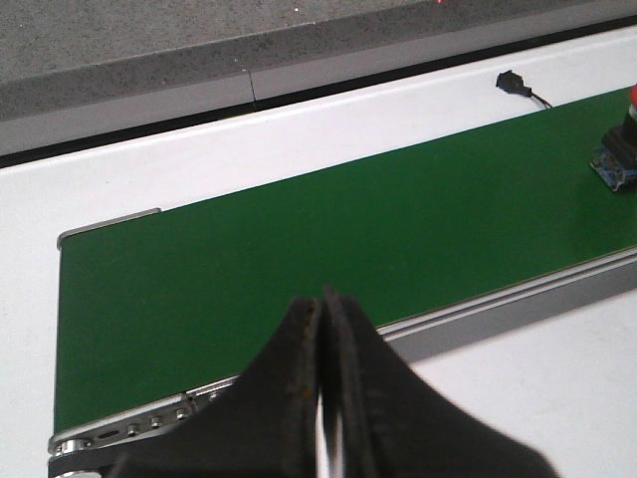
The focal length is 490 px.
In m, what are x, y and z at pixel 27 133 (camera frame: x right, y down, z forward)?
(-0.304, -0.087, 0.513)

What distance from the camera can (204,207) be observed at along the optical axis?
383 millimetres

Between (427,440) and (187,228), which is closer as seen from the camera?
(427,440)

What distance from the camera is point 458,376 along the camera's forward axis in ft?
1.17

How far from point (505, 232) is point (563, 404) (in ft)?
0.41

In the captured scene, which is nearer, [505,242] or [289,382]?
[289,382]

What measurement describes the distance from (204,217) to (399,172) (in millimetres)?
159

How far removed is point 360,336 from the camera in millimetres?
96

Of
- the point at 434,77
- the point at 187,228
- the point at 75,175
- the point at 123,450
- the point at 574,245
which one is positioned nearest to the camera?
the point at 123,450

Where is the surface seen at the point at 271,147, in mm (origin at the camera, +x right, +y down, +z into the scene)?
(-52, -74, 523)

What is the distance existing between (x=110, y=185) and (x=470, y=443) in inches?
19.60

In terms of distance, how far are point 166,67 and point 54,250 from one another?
206mm

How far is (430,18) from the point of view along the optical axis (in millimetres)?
533

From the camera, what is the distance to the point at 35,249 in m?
0.45

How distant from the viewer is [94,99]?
1.640ft

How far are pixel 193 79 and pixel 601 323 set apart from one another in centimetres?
43.6

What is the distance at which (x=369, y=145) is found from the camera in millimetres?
517

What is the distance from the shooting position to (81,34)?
504 mm

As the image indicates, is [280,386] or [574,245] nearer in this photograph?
[280,386]

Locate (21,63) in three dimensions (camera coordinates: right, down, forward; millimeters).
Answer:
(-288, -149, 475)

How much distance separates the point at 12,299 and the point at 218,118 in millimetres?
274

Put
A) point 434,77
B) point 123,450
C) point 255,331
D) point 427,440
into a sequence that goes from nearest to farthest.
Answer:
point 427,440 < point 123,450 < point 255,331 < point 434,77

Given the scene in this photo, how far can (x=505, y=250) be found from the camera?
340 mm
